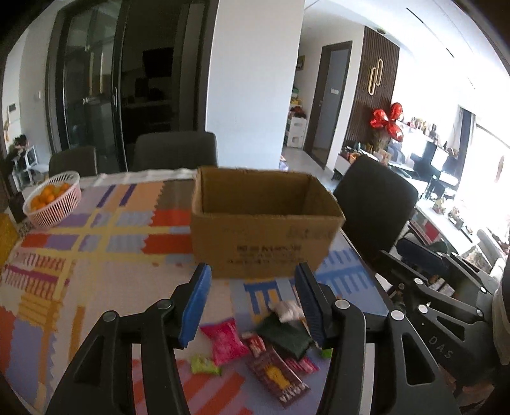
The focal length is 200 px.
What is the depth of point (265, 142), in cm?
142.3
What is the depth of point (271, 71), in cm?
107.6
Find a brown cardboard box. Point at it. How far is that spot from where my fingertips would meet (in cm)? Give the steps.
Where the fingertips would meet: at (252, 268), depth ~ 13.1 cm
Brown cardboard box: at (264, 220), depth ~ 25.9 cm
Forward = object depth - fingertip depth = 25.9 - 13.1 = 12.8 cm
Right of the fingertips ~ 1.6 cm
Down from the fingertips ~ -3.1 cm
Total distance = sqrt(forward**2 + right**2 + down**2) = sqrt(12.8**2 + 1.6**2 + (-3.1)**2) = 13.3 cm
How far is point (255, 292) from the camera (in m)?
0.328
